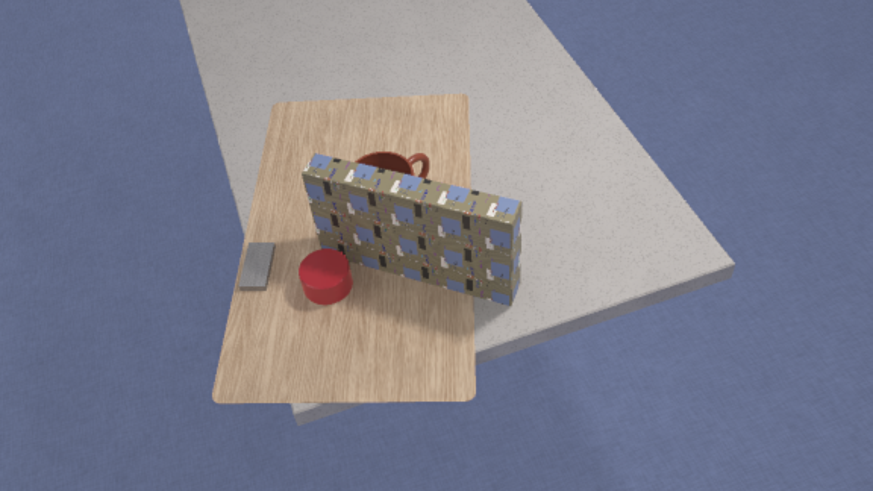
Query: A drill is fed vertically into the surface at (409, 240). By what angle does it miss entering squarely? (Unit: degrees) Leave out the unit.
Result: 90
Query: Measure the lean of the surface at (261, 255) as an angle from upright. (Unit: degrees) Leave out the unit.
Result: 89
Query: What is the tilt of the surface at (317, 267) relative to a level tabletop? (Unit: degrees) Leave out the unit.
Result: 0
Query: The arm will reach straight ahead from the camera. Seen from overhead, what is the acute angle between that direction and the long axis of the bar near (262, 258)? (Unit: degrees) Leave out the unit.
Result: 6
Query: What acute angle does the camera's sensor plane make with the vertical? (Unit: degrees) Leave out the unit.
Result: 50
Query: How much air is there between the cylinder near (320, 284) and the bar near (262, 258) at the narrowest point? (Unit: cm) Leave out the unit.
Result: 4.3
